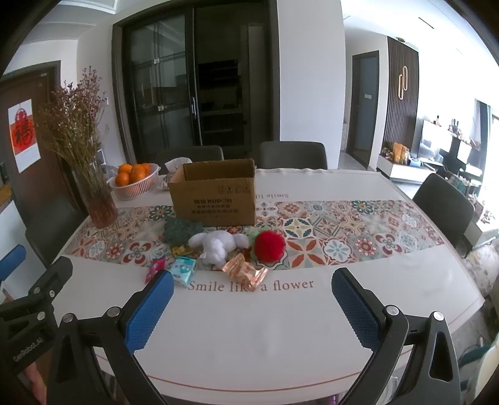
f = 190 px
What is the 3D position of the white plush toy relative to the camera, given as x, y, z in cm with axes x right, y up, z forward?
(-7.5, -6.4, 40.9)
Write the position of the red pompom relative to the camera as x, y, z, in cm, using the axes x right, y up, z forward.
(3.7, -6.5, 42.0)
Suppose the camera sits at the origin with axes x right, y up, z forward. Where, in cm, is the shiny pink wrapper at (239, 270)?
(-2.6, -11.6, 38.7)
